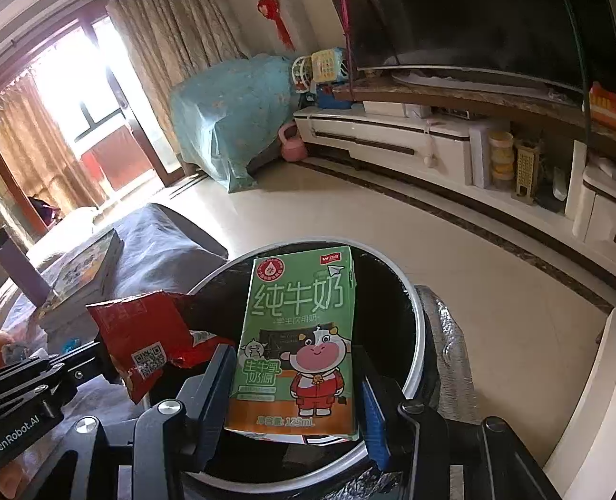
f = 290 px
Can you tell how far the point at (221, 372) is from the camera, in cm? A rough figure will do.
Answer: about 9 cm
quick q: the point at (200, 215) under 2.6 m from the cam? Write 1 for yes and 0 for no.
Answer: 1
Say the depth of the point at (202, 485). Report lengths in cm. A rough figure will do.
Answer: about 11 cm
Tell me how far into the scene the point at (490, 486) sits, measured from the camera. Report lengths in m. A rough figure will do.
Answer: about 0.04 m
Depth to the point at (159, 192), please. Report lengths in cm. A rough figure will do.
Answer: about 240 cm
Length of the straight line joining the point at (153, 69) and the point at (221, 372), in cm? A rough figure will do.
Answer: about 258 cm
